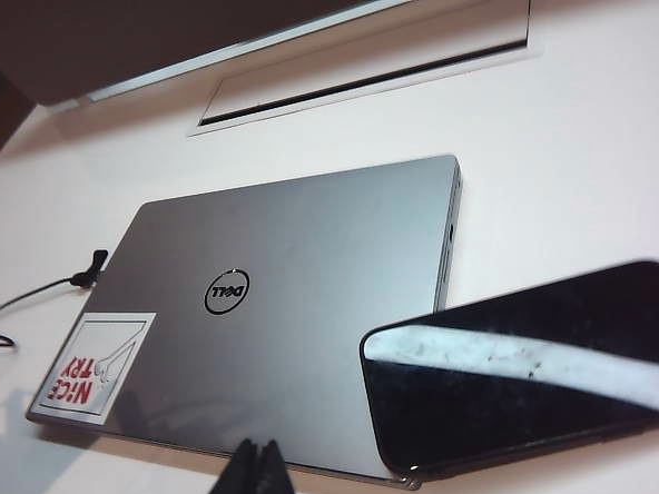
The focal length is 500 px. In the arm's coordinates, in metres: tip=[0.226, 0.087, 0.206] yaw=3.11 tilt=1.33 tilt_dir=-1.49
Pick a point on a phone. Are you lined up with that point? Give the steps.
Phone: pixel (525, 368)
Spot straight below the gripper: below the image
Offset right in the image ≈ 0.053 m
Offset up in the image ≈ 0.097 m
Image right, in the arm's axes = (cos(yaw), sin(yaw)) = (cos(3.11), sin(3.11)) = (-1.000, 0.032)
Image up, in the arm's axes = (-sin(yaw), cos(yaw)) = (-0.032, -1.000)
Move = offset right × image right + offset up × image up = 0.053 × (-1.000, 0.032) + 0.097 × (-0.032, -1.000) = (-0.056, -0.095) m
Goal = tip + move = (0.226, 0.087) + (-0.056, -0.095) = (0.170, -0.008) m
Length of the move = √((-0.056)² + (-0.095)²) = 0.110 m
Lined up (within 0.02 m)? 0.110 ≥ 0.02, so no
